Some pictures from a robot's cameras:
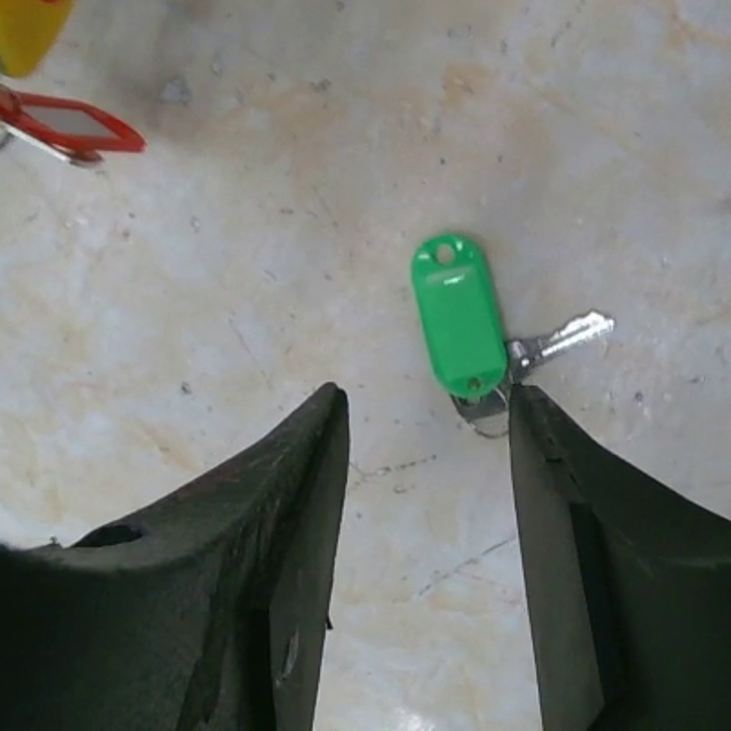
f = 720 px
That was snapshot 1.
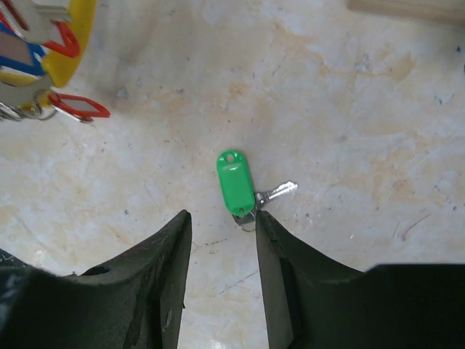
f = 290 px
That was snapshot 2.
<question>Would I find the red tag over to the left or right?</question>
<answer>left</answer>
